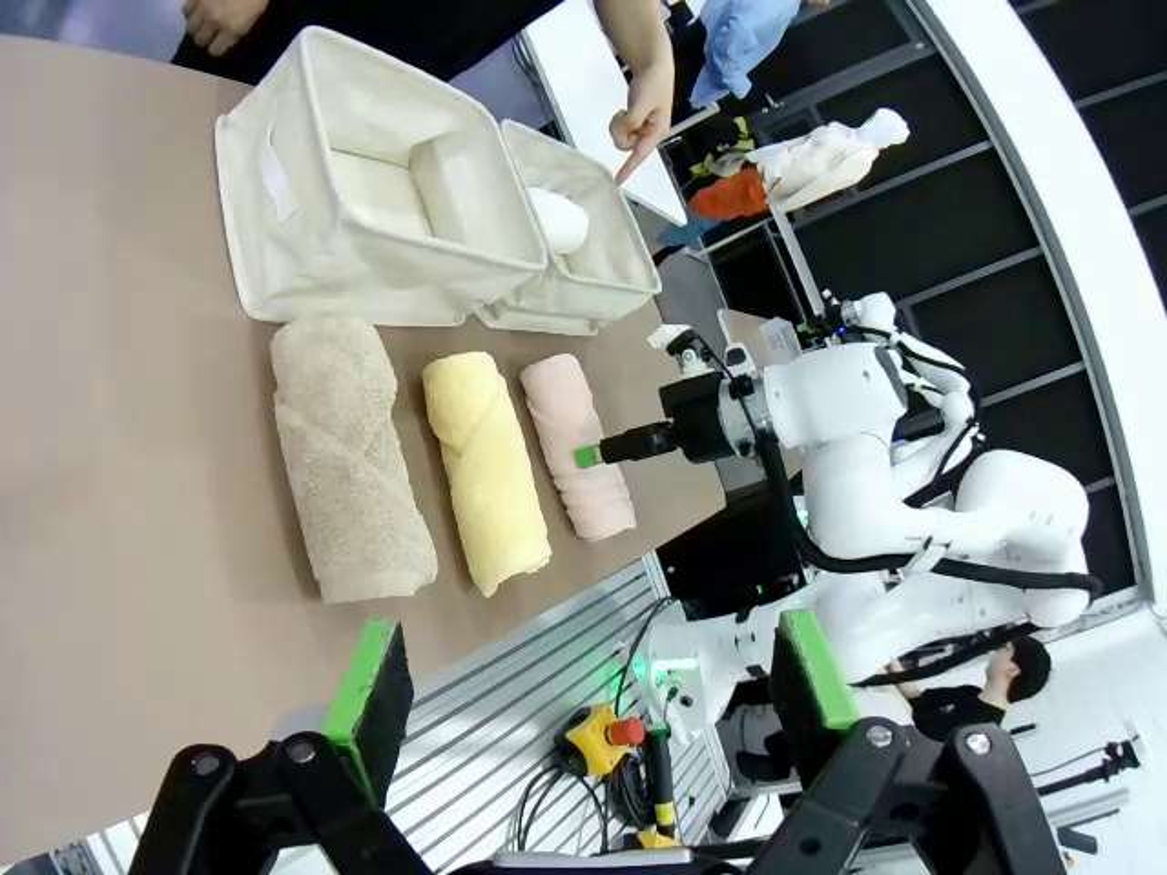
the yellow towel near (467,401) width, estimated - 7.4 cm
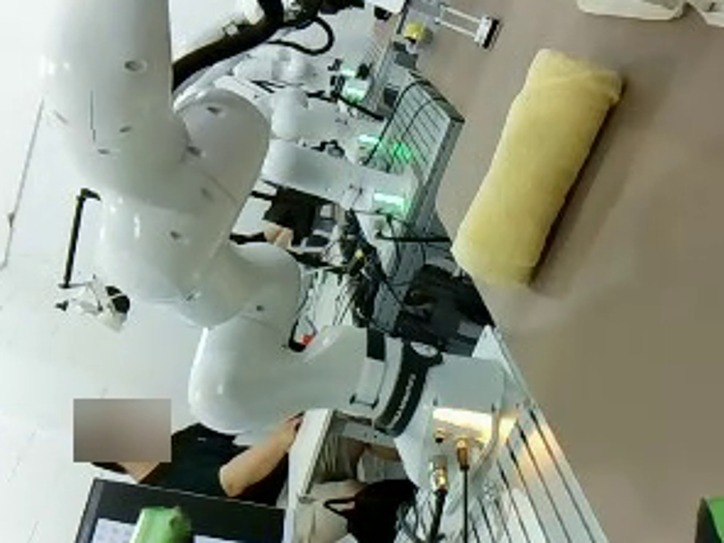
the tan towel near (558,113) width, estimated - 7.0 cm
